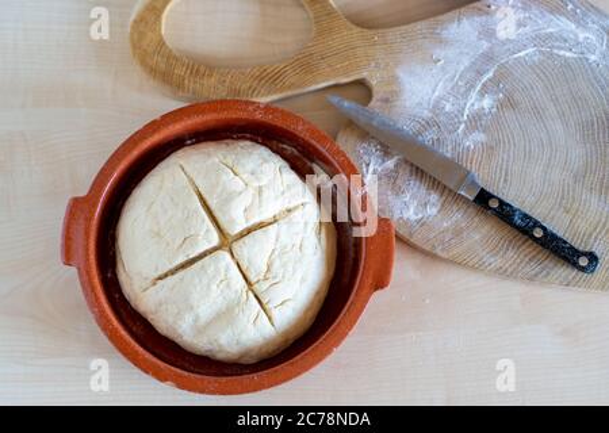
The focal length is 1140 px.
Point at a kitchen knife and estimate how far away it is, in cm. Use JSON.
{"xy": [460, 180], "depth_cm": 85.6}
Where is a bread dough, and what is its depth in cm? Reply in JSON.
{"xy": [225, 252], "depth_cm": 77.2}
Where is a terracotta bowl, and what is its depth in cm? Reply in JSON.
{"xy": [136, 328], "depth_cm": 80.6}
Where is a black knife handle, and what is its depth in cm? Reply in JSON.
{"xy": [536, 232], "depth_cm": 85.9}
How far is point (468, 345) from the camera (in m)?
0.870
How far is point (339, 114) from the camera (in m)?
0.888
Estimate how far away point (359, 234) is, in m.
0.801
